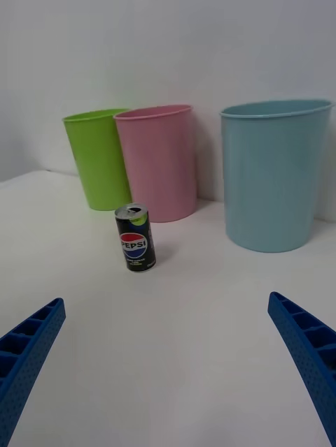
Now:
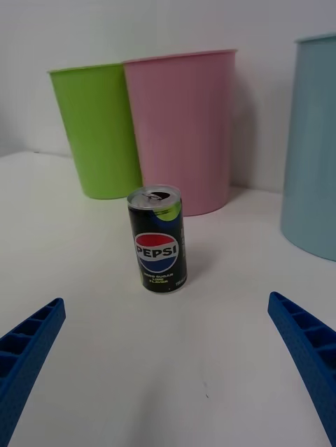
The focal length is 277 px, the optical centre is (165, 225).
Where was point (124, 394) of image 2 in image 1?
[111, 323]
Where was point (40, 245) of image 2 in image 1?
[58, 244]
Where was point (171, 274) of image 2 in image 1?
[144, 259]
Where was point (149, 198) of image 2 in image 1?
[128, 211]
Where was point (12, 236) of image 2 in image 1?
[37, 238]
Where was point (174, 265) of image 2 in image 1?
[145, 253]
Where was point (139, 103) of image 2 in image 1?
[126, 145]
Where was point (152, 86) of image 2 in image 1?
[133, 135]
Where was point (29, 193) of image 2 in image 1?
[46, 206]
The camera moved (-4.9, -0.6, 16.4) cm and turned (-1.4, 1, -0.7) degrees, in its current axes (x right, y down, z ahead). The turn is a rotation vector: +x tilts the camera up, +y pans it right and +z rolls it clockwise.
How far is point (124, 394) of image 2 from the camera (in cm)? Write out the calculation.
Match in image 1: (111, 323)
Lens distortion: too large to triangulate
Depth by eye ≈ 20.3 cm
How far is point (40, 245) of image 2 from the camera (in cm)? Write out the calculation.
Match in image 1: (58, 244)
Lens distortion: small
Corrected for the turn = (58, 244) rotated by (1.4, -1, 0.7) degrees = (52, 236)
Disparity in x = 52 - 40 = 12 px
Pixels from centre = 52 - 165 = -113 px
Depth = (focal length · move right - pixels from centre · move ahead) / disparity = (277 · (-4.9) - (-113) · 16.4) / 12 = (-1357.3 - (-1853.2)) / 12 = 495.9 / 12 = 41.3 cm
